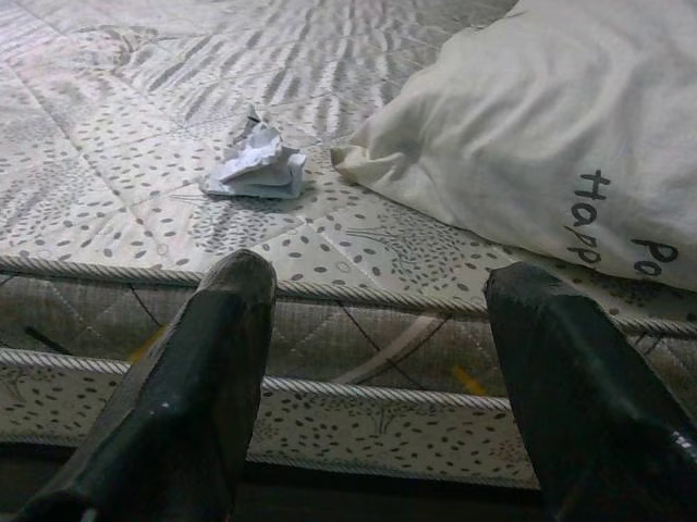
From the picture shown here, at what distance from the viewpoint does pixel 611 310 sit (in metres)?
0.306

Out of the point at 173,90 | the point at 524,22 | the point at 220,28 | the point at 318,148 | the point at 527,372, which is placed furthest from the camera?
the point at 220,28

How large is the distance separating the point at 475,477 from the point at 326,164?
1.055 feet

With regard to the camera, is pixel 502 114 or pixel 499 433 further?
pixel 499 433

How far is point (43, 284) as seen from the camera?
0.992 feet

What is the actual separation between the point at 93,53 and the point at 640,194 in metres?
0.689

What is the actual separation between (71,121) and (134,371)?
1.652 feet

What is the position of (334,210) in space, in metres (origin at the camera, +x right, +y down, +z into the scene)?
(-0.012, -0.040, 0.370)

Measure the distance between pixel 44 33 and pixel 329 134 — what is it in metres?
0.528

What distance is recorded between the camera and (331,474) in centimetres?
42.8

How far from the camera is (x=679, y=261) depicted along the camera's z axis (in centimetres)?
26.5

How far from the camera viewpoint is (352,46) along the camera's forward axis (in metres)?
0.724

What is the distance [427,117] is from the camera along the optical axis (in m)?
0.337

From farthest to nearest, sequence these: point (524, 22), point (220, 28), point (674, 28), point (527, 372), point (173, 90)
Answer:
point (220, 28) → point (173, 90) → point (524, 22) → point (674, 28) → point (527, 372)

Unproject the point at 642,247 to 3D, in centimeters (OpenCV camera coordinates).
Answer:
(18.3, -0.7, 27.5)

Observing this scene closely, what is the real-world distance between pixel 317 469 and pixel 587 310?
0.397m

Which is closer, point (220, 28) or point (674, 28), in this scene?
point (674, 28)

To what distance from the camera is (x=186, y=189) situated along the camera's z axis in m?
0.378

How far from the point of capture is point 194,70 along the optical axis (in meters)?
0.595

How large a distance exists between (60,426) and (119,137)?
0.277 m

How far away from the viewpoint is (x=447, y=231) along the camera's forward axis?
0.360 m

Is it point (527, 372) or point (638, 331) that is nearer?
point (527, 372)

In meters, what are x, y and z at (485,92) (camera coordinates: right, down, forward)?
(0.096, -0.116, 0.310)
